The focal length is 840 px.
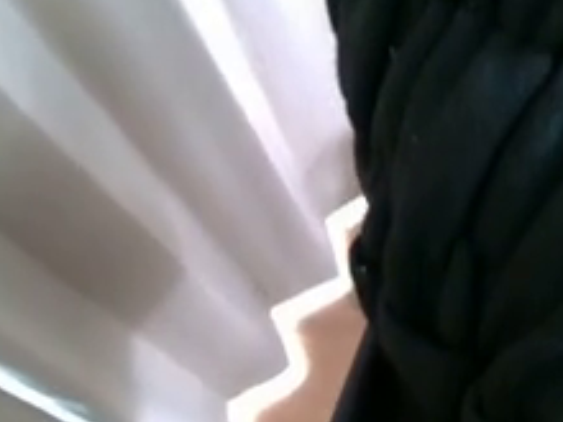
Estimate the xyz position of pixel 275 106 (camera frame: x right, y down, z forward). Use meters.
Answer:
(-0.004, -0.153, 1.269)

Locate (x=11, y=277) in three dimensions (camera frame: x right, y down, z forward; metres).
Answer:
(-0.265, 0.069, 0.893)

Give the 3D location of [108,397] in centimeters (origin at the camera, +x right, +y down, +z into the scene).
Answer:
(-20.2, 22.5, 103.0)

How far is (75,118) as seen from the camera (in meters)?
0.886

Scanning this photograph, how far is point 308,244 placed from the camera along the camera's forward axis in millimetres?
1355

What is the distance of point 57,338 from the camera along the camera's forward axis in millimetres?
953

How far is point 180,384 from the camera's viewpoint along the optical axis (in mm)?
1234

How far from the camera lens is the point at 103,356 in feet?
3.396

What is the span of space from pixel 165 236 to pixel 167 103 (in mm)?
155

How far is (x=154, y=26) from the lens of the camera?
91.0cm

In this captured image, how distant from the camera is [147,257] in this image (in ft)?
3.349

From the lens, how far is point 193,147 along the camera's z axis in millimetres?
1076

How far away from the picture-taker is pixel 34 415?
3.112 feet
